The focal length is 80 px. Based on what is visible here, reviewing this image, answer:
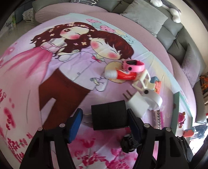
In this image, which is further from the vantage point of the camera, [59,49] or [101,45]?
[101,45]

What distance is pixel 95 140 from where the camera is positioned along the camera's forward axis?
111mm

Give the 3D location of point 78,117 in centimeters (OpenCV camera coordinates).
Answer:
(-3.1, 3.5, 9.2)

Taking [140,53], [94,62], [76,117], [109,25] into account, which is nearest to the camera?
[76,117]

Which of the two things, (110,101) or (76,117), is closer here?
(76,117)

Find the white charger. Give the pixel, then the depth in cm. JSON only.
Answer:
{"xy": [136, 105], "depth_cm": 13.4}

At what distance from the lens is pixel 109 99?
0.147 metres

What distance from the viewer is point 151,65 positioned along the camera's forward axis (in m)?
0.242

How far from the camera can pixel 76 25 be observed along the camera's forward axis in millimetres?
196

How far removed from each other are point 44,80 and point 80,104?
82 mm

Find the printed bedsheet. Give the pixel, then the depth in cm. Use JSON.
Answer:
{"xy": [52, 80], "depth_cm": 12.2}

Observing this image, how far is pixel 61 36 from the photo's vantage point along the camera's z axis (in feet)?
0.540

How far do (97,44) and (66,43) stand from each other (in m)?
0.084

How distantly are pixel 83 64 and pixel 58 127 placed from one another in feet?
0.424

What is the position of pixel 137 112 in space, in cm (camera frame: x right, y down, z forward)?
(6.0, 4.0, 13.0)

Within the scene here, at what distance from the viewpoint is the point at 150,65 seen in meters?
0.239

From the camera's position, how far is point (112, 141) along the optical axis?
0.117 m

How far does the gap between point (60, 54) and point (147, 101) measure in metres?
0.212

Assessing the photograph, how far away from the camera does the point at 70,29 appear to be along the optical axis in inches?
7.12

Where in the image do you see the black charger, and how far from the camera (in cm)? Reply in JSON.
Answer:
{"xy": [108, 114], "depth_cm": 10.8}
